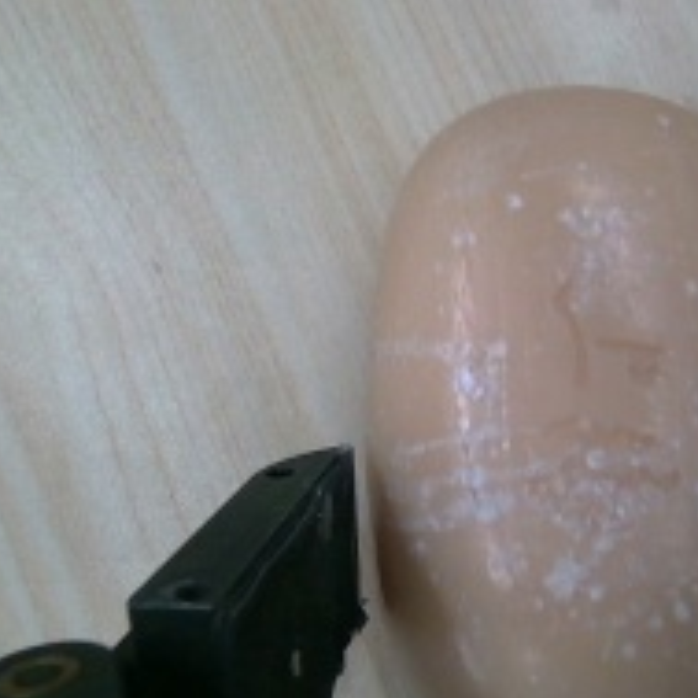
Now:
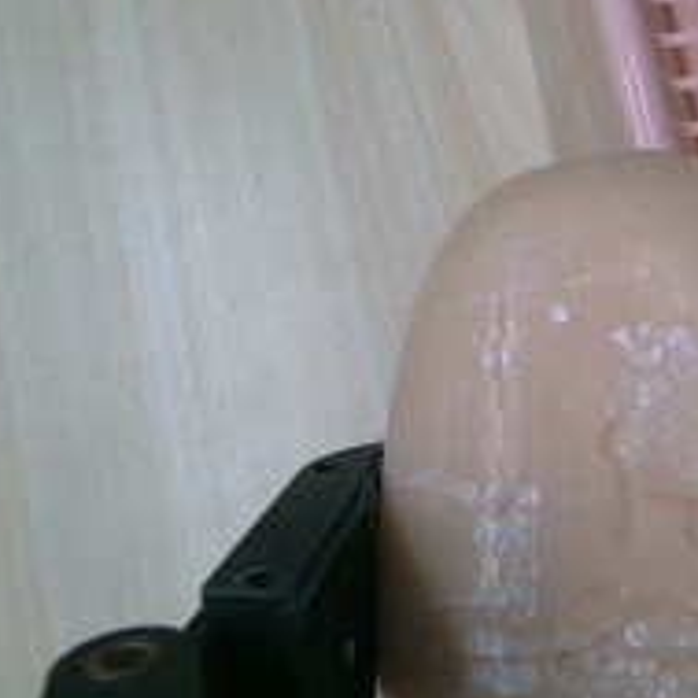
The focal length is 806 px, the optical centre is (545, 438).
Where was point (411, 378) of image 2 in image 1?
moved
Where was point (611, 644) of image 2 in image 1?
moved
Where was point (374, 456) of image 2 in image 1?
on the gripper
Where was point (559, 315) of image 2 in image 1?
moved
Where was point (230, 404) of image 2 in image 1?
out of view
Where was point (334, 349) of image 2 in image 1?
out of view
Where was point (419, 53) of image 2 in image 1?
out of view
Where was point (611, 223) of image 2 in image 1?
moved
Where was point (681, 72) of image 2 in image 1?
out of view
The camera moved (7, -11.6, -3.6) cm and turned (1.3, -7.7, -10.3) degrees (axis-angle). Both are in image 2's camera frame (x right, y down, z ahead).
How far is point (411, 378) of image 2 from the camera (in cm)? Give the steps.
Match in image 1: it moved, so can't triangulate
Depth by eye ≈ 8.2 cm
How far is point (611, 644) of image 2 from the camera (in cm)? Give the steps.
Match in image 1: it moved, so can't triangulate
Depth by eye ≈ 7.2 cm
